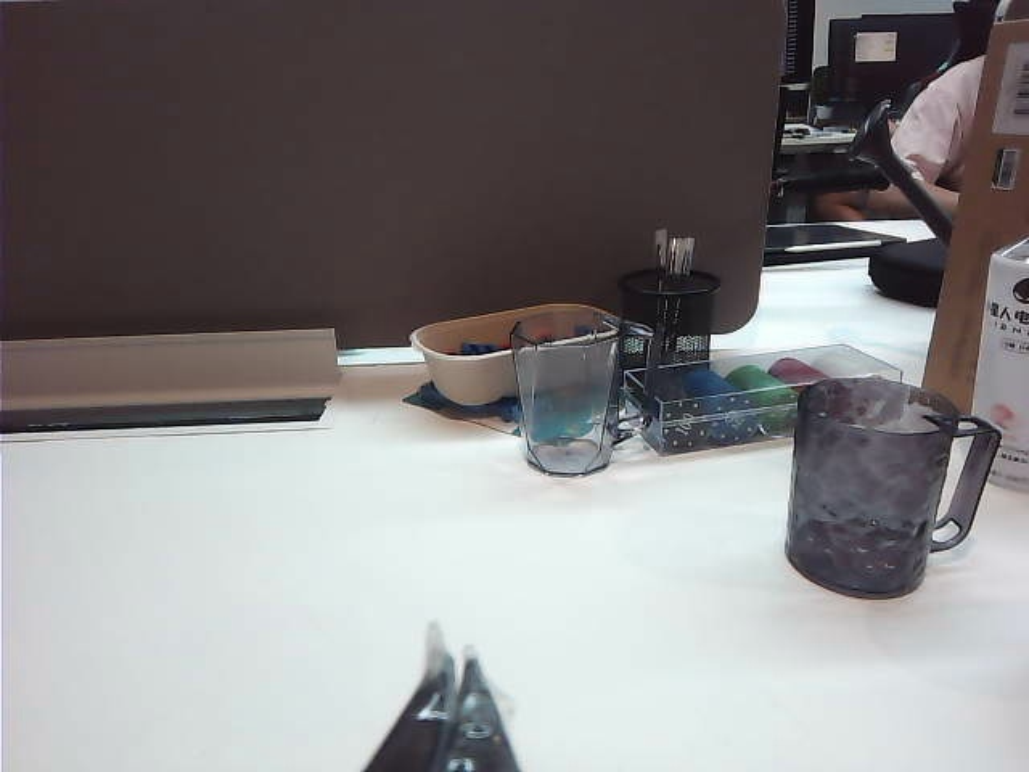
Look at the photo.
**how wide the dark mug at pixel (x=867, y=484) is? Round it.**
11 cm

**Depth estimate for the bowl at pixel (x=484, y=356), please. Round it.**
58 cm

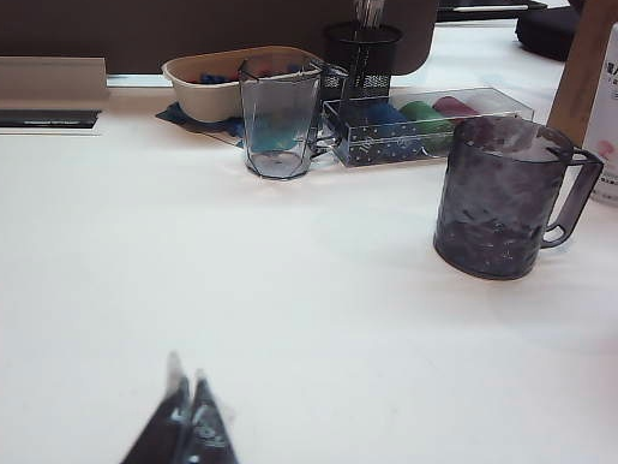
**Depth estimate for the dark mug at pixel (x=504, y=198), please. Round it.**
37 cm

